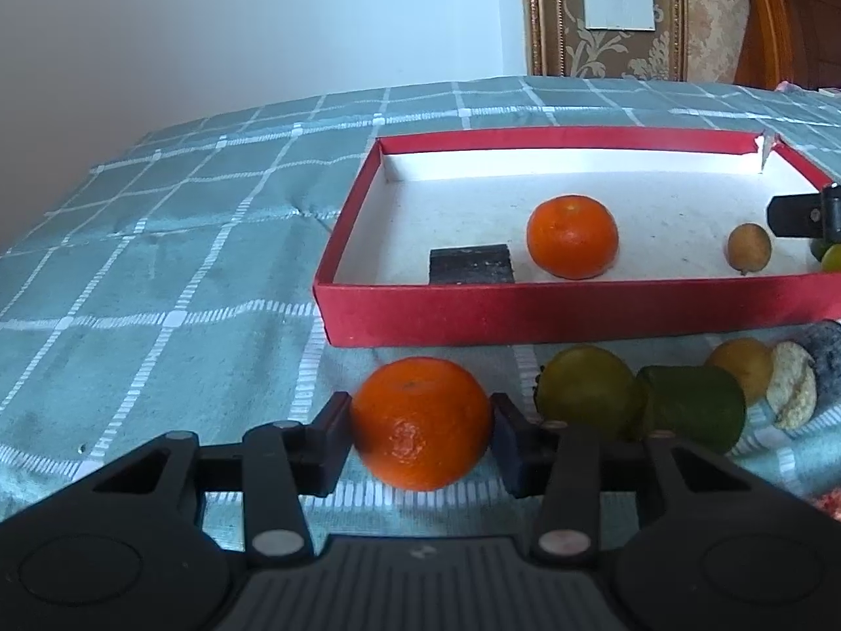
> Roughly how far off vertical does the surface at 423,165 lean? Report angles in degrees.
16°.
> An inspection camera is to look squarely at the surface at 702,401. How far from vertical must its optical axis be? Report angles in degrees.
23°.
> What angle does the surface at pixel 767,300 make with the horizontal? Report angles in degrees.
83°.
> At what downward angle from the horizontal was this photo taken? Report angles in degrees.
39°.
